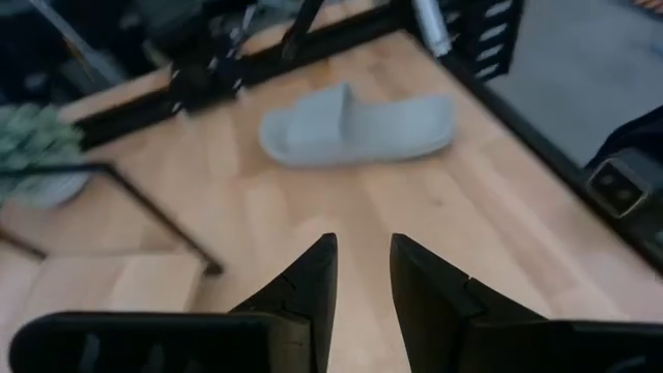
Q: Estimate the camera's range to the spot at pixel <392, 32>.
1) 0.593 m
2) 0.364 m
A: 1) 0.593 m
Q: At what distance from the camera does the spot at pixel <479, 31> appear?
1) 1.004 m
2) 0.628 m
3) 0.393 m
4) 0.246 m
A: 2) 0.628 m
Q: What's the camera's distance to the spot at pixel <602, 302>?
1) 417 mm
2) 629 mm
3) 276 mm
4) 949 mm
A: 3) 276 mm
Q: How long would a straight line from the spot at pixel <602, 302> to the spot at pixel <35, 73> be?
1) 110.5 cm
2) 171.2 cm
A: 1) 110.5 cm
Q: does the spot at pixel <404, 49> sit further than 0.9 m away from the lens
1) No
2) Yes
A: 1) No
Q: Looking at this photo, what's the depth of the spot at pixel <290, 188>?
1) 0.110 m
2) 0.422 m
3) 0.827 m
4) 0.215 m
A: 2) 0.422 m
